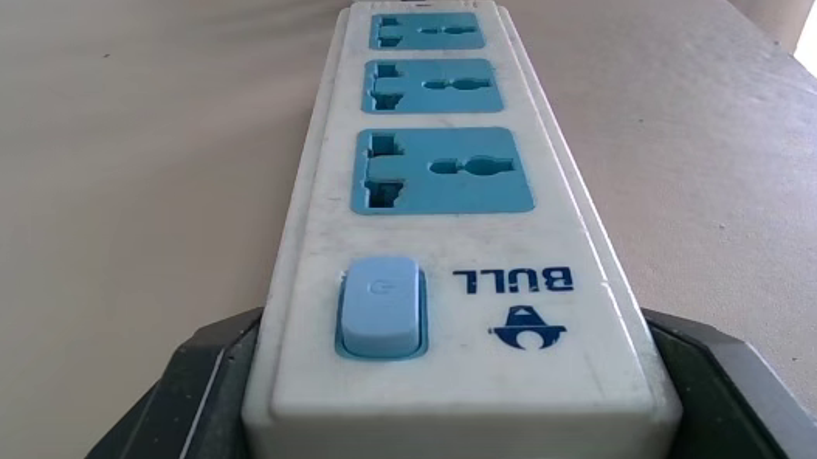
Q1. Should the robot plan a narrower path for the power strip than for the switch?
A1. no

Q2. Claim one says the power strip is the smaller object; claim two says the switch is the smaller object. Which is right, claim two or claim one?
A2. claim two

